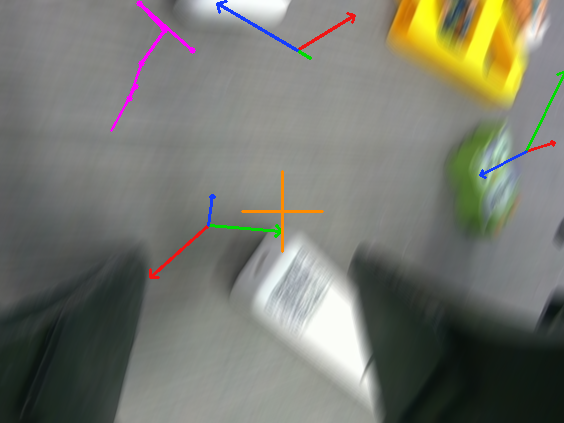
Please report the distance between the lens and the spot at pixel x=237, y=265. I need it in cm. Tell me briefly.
Around 17.7 centimeters.
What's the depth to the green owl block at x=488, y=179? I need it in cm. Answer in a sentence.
The depth is 26.9 centimeters.
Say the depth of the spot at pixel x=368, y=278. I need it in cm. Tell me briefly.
13.4 centimeters, roughly.
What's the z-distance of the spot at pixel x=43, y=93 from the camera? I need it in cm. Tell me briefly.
Maybe 12.5 centimeters.
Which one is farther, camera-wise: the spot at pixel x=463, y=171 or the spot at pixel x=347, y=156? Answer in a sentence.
It's the spot at pixel x=463, y=171.
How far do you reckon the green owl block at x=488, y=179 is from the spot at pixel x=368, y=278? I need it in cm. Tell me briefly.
Close to 18.2 centimeters.
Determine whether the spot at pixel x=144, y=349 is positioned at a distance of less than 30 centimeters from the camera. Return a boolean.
true
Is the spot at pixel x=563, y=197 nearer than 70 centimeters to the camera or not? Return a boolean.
true
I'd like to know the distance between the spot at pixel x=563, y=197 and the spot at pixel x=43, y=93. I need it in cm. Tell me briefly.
45.9 centimeters
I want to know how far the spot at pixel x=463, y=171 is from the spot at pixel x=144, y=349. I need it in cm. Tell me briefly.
~22.8 centimeters
